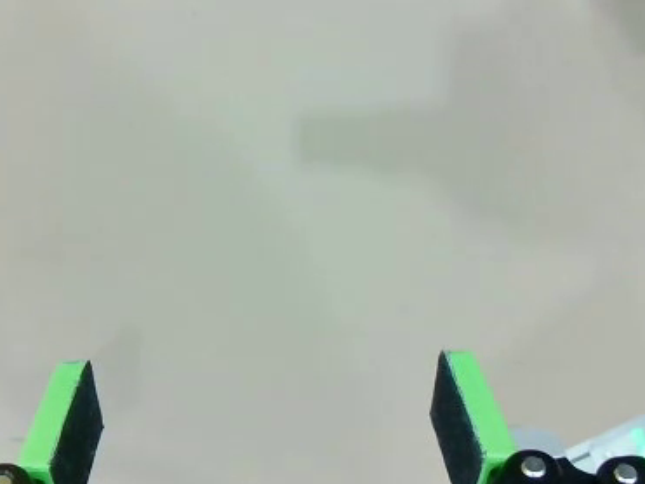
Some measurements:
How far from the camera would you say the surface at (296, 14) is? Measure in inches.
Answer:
The camera is 12.2 inches from the surface at (296, 14).
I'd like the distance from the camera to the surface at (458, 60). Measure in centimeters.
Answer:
It's 30.7 centimeters away.
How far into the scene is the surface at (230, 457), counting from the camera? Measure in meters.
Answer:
The camera is 0.404 meters from the surface at (230, 457).
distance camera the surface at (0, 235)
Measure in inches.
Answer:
The surface at (0, 235) sits about 14.8 inches away.
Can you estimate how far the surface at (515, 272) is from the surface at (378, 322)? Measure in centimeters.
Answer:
8.2 centimeters or so.
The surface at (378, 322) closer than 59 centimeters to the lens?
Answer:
yes
